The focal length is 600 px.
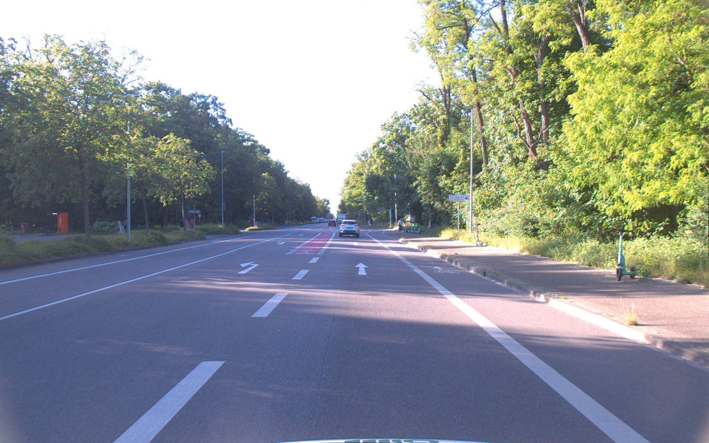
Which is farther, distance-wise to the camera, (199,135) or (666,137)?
(199,135)

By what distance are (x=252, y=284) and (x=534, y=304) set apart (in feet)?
21.4

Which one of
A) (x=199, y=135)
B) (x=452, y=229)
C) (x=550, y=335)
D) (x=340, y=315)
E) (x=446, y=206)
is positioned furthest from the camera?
(x=199, y=135)

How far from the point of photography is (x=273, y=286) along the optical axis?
1384 cm

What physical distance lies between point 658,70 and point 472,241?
2122 centimetres

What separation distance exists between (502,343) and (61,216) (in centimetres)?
6374

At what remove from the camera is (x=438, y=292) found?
1319cm

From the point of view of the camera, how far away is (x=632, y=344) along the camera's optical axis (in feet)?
25.4

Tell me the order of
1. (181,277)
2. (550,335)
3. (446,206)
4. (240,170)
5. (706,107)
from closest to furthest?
1. (550,335)
2. (706,107)
3. (181,277)
4. (446,206)
5. (240,170)

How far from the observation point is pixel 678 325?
8.49 m

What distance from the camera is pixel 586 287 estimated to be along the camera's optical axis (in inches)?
522

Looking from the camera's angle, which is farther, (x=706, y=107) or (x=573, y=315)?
(x=706, y=107)

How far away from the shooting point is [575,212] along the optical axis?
71.4 ft

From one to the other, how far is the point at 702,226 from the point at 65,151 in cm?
2612

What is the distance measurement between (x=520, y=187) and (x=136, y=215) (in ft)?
154

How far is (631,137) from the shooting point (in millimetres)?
20106

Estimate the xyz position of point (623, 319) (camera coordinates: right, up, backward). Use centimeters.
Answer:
(403, -149, -914)

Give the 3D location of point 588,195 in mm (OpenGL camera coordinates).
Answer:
(8220, 769, -21434)

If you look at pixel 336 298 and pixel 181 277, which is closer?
pixel 336 298

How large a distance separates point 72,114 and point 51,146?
254 cm

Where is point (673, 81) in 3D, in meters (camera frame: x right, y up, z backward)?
(9.37, 3.87, -17.82)

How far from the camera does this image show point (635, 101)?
48.8 feet

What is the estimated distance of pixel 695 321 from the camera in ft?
28.6
